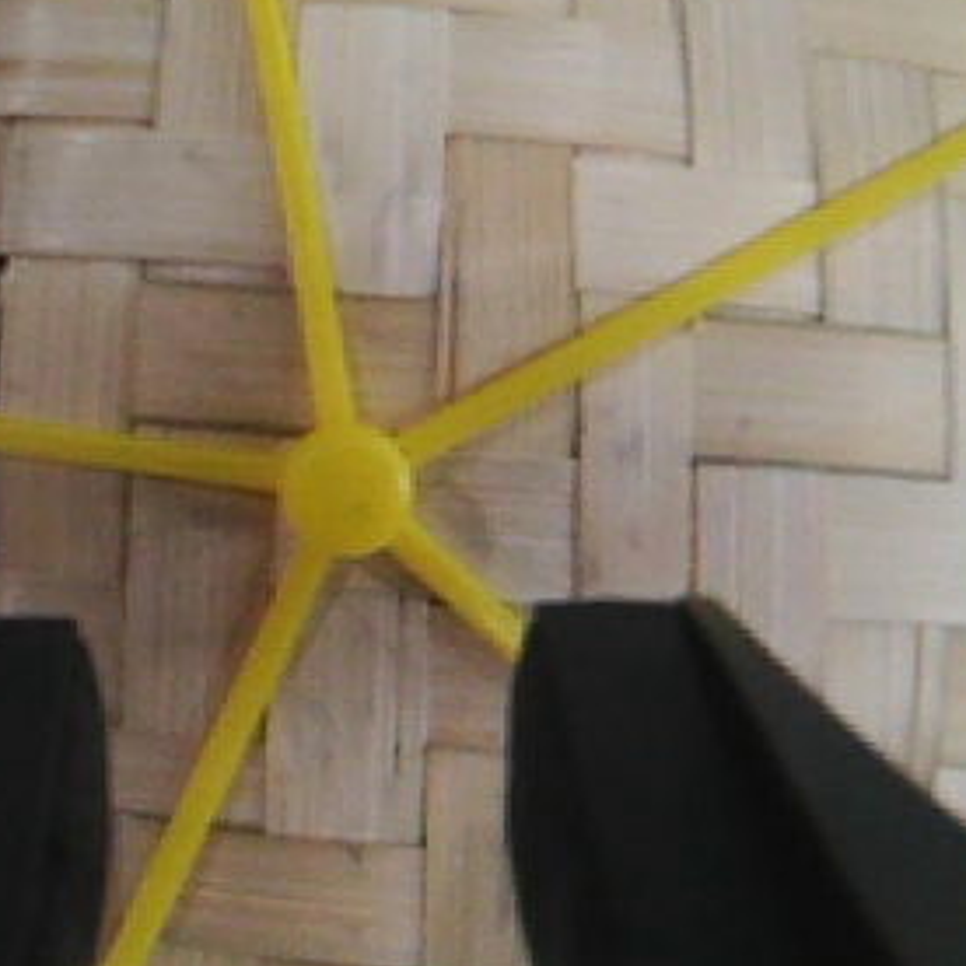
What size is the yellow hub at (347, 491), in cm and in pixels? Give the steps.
Physical size: about 1.4 cm
Edges: (281, 491), (411, 491)
Size in the image = 411 - 281 = 130 px
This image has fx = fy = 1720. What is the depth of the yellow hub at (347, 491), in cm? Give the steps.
Distance from the camera = focal length * physical size / size in the image = 1720 * 1.4 / 130 = 18.5 cm
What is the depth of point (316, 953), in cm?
19.2
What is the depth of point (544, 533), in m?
0.189
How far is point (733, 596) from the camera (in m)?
0.191
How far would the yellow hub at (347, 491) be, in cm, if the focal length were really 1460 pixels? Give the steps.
Distance from the camera = focal length * physical size / size in the image = 1460 * 1.4 / 130 = 15.7 cm
